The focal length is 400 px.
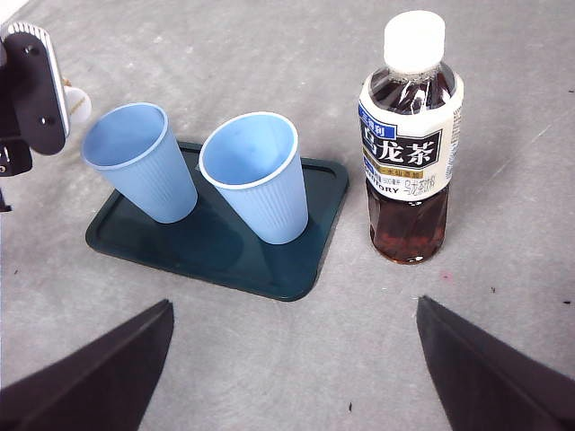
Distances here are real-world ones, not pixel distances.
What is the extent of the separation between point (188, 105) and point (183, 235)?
0.22 m

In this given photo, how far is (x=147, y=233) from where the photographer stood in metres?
0.44

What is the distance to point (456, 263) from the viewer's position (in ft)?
1.15

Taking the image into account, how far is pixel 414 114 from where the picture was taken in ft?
0.73

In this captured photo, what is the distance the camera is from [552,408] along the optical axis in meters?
0.07

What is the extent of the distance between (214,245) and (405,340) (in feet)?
0.67

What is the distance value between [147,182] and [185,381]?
178 millimetres

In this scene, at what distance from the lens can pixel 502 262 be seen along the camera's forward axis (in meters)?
0.34

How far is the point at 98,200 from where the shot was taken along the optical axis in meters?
0.49

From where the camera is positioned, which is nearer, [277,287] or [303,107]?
[277,287]

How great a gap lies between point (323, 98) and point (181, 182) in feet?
0.69

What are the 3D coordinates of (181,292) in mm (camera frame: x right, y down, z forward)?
(-110, 75, 391)

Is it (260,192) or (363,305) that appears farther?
(363,305)

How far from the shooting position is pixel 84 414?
0.263 feet

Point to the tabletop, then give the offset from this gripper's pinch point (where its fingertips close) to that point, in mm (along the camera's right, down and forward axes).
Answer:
[224,359], offset (-61, 94, 222)

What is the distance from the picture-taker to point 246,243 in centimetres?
40.3

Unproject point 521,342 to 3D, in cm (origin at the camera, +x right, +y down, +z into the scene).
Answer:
(17.0, 9.6, 30.4)

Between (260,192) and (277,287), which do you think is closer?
(260,192)
